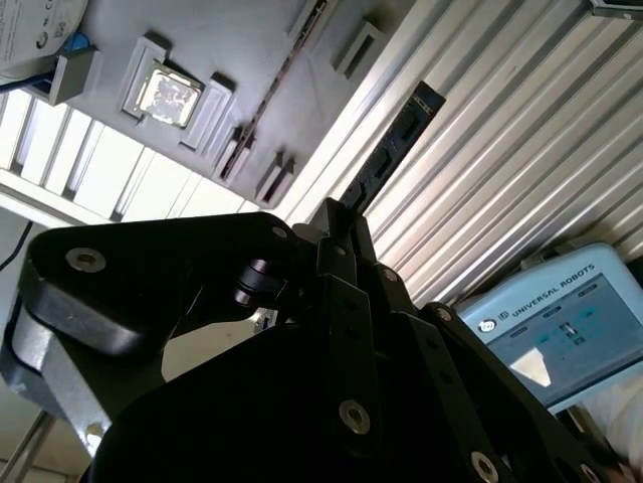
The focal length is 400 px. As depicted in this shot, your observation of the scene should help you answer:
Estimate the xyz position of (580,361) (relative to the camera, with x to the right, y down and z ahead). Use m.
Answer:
(0.278, 0.130, 0.421)

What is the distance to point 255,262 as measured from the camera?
0.329ft

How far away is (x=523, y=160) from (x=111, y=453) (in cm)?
34.6

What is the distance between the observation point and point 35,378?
76mm

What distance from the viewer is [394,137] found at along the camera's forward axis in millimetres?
139

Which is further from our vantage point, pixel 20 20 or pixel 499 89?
pixel 499 89

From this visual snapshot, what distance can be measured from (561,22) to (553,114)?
0.209 ft

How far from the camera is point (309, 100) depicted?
28.4 centimetres

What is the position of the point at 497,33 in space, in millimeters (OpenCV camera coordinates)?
(122, -142, 270)

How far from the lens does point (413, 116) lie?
0.131 meters

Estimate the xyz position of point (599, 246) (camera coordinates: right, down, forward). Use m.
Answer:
(0.237, 0.005, 0.334)

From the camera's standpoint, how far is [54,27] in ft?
0.724

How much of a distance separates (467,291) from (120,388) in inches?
14.89

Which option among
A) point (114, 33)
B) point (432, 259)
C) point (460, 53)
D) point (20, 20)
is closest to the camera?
point (20, 20)

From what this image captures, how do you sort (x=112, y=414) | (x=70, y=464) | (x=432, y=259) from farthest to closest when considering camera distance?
(x=70, y=464) > (x=432, y=259) > (x=112, y=414)

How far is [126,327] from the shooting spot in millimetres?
67

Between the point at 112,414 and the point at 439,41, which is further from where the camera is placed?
the point at 439,41

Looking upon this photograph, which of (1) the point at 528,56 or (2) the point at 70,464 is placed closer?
(1) the point at 528,56

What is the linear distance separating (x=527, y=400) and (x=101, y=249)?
98mm

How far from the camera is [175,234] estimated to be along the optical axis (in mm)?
89

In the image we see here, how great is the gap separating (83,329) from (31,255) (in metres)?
0.016

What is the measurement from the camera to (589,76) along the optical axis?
0.289 metres
